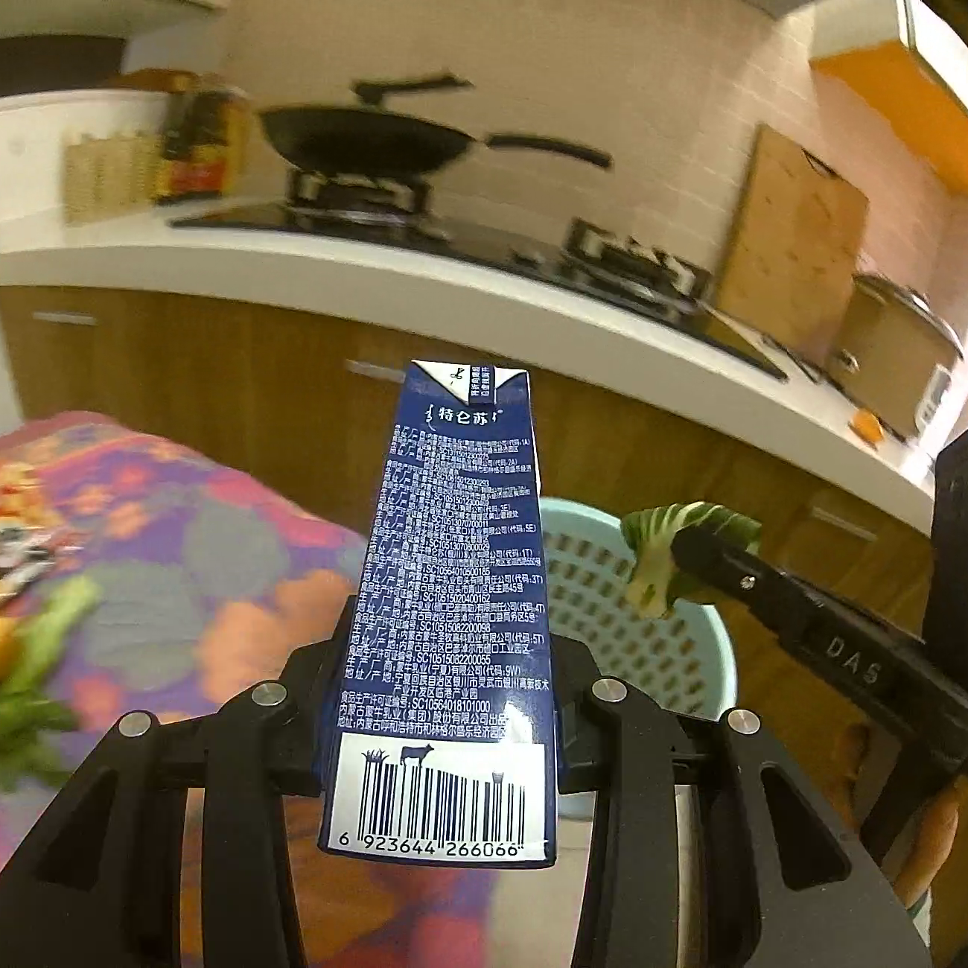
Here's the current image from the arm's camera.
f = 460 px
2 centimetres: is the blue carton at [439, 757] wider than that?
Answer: yes
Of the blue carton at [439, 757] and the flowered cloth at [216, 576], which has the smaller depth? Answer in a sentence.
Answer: The blue carton at [439, 757] and the flowered cloth at [216, 576] differ in depth, and the closer of them is the blue carton.
